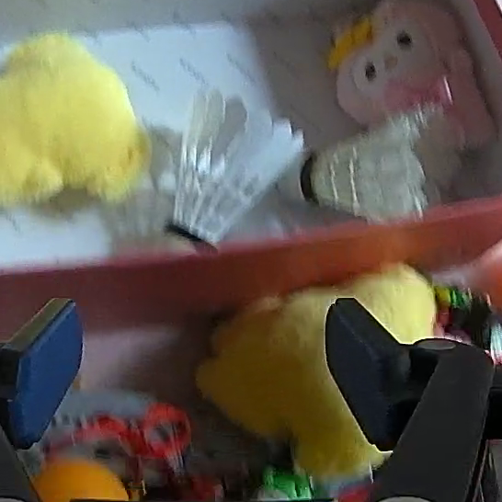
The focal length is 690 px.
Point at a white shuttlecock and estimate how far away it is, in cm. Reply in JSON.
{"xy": [234, 152], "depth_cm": 30.4}
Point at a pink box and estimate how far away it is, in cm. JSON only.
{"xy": [234, 2], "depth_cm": 38.2}
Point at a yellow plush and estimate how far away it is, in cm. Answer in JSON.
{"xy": [45, 127], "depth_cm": 30.4}
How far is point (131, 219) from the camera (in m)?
0.33
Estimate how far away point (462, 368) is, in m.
0.10
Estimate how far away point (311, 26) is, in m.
0.41
